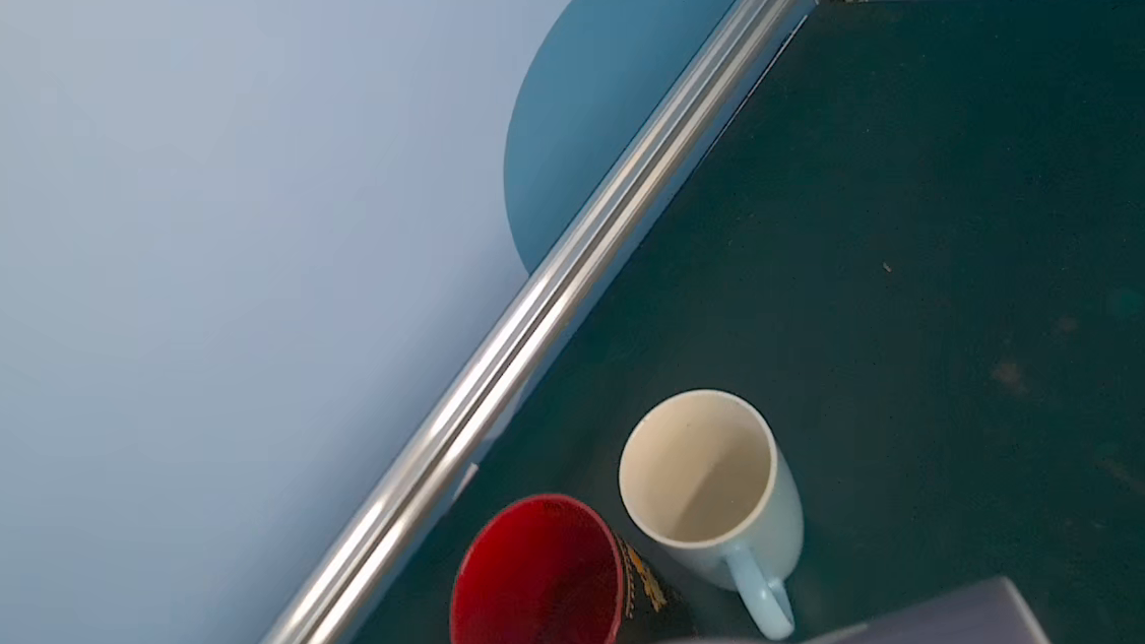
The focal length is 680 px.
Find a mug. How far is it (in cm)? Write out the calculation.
Pixel: (701, 475)
Edges: (641, 420), (798, 555)
Span in the image = √((798 - 641)² + (555 - 420)²) = 207 px
Real span ≈ 10.5 cm
Depth = focal length · real span / span in the image = 680 · 10.5 / 207 = 34.5 cm
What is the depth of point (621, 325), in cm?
56.5
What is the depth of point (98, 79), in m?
0.338
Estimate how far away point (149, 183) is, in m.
0.366
